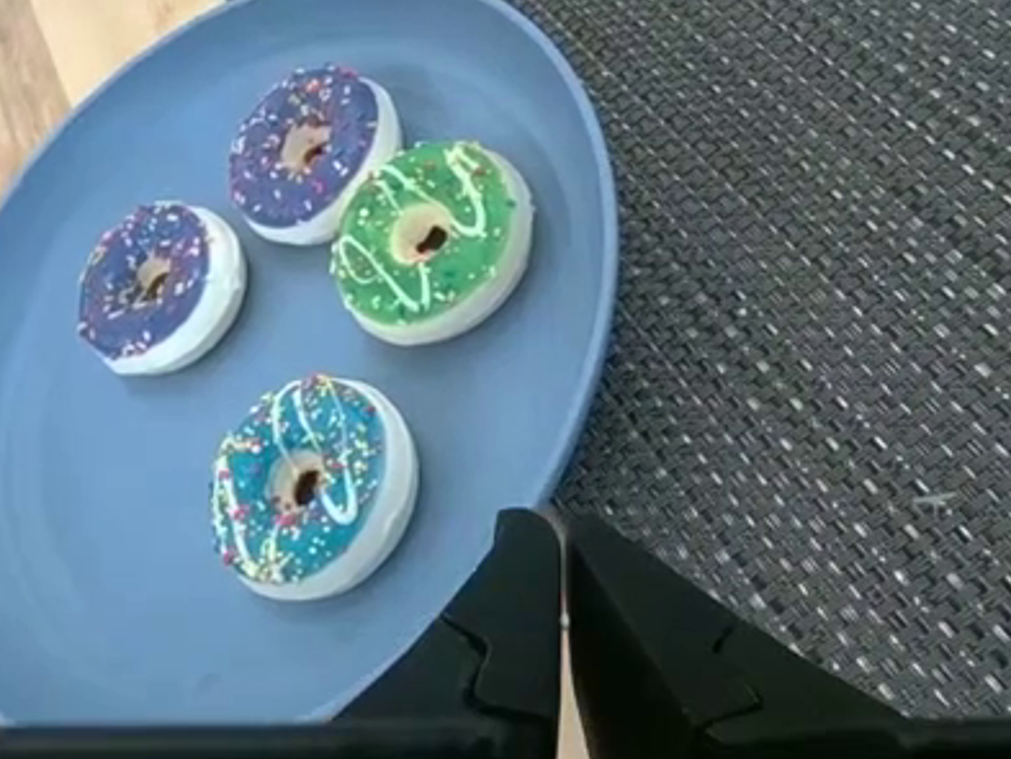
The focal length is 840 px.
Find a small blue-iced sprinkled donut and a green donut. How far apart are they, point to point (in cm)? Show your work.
Small blue-iced sprinkled donut: at (317, 459), depth ≈ 17.8 cm
Green donut: at (433, 243), depth ≈ 18.9 cm
Offset across the image ≈ 5.3 cm
Depth offset = 18.9 - 17.8 = 1.1 cm
Total distance = sqrt(offset across the image^2 + depth offset^2) = sqrt(5.3^2 + 1.1^2) = 5.4 cm
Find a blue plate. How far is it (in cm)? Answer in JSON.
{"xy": [96, 623], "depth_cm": 19.6}
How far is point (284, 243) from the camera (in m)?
0.225
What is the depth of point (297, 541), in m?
0.171
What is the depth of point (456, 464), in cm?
17.8
